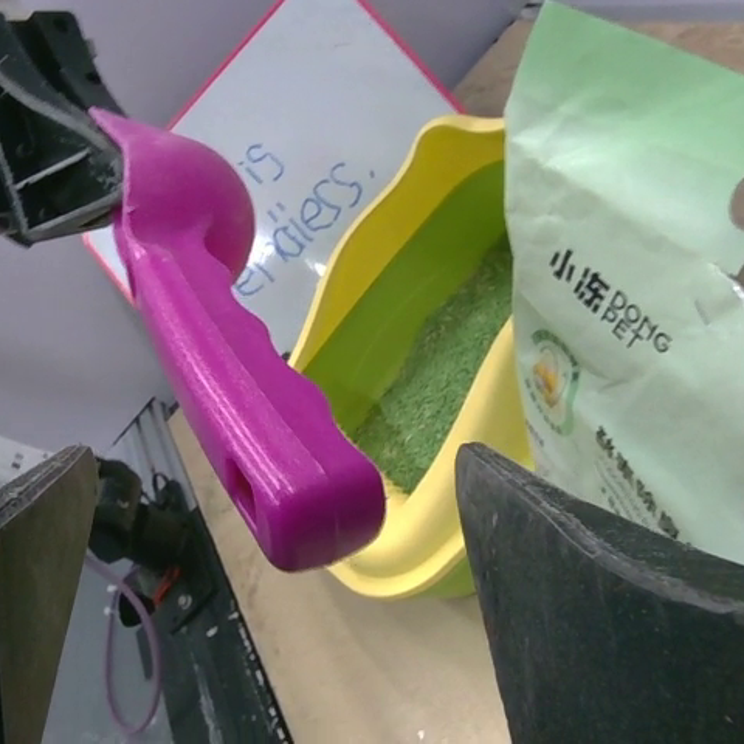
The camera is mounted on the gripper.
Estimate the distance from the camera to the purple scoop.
about 11 cm

